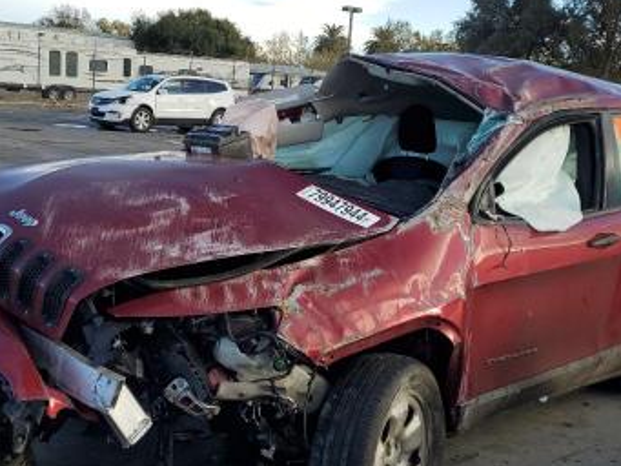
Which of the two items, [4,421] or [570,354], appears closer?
[4,421]

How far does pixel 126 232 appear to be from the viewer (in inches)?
128

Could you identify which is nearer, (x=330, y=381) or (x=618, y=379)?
(x=330, y=381)

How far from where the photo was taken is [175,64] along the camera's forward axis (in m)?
52.6

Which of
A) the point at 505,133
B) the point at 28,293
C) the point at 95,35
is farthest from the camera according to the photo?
the point at 95,35

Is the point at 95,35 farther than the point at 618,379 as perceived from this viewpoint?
Yes

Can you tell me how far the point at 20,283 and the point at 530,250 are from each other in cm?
208

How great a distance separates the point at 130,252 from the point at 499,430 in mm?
2580

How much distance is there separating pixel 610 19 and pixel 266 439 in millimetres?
49971

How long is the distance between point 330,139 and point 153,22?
7018cm

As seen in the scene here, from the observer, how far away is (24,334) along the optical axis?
3.34 m

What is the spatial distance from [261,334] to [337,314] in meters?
0.29

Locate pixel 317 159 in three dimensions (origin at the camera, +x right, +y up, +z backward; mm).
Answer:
(37, 386, -5086)

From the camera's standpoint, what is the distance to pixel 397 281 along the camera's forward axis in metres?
3.49

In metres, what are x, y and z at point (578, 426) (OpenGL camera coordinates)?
(1.43, -1.04, -5.11)

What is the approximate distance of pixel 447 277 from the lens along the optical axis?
3648 mm

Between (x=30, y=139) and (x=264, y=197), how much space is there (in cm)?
1836

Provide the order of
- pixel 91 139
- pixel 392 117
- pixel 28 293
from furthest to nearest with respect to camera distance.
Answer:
1. pixel 91 139
2. pixel 392 117
3. pixel 28 293

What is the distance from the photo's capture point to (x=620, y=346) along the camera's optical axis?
4.87 meters

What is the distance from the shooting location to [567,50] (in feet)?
168

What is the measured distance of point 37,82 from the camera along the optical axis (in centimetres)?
4640

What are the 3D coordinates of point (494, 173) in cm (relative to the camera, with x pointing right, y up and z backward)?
(75, 24, -399)

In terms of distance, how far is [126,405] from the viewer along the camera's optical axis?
3.03 m
